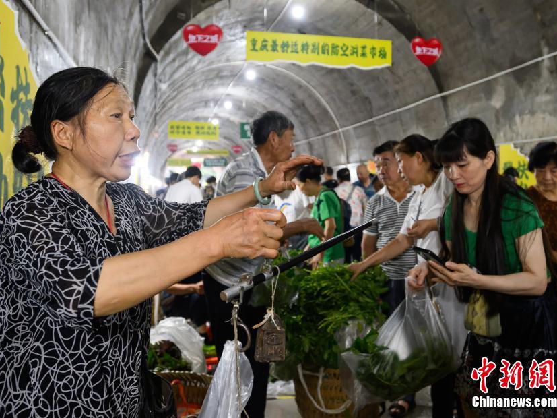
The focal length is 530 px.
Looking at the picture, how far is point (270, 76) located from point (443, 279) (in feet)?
60.3

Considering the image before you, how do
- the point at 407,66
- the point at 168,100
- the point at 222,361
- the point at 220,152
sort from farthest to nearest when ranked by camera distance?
the point at 220,152 → the point at 168,100 → the point at 407,66 → the point at 222,361

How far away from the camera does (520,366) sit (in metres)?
2.69

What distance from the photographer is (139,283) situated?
4.69 ft

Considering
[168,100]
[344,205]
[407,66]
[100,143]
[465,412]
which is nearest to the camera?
[100,143]

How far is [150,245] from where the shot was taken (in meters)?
2.26

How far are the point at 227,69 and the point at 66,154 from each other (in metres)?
18.5

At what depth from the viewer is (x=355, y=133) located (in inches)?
748

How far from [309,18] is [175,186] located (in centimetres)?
786

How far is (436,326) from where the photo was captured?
3.40 m

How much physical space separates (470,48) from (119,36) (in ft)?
26.8

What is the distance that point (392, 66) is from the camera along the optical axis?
1503cm

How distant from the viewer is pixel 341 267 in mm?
4125

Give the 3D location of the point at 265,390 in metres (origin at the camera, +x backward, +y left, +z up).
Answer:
(-3.63, 0.09, -1.24)

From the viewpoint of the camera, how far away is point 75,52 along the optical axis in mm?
4558

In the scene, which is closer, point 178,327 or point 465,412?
point 465,412

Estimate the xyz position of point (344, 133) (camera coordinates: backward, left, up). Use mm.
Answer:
(-19846, -2464, 2804)

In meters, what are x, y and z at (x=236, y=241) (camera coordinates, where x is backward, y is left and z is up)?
(-1.50, 0.12, -0.09)

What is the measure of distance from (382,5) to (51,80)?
40.9ft

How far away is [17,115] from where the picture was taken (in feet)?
8.30

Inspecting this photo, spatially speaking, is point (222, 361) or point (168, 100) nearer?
point (222, 361)

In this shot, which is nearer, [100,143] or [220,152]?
[100,143]

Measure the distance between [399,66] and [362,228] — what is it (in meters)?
13.4
